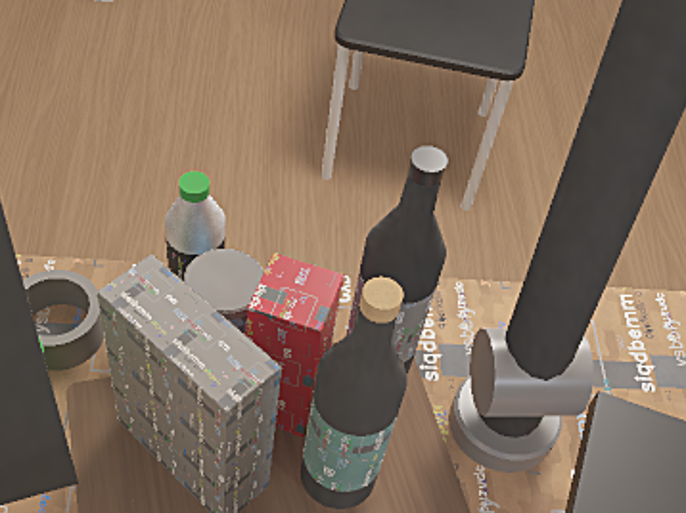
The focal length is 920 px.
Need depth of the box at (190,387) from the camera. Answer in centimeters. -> Its depth is about 71.6 centimetres.
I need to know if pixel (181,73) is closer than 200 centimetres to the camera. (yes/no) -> No.
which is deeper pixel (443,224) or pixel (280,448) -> Pixel (443,224) is the farther one.
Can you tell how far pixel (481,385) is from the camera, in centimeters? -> It's about 87.9 centimetres away.
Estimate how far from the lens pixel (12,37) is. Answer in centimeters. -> It's roughly 271.7 centimetres from the lens.
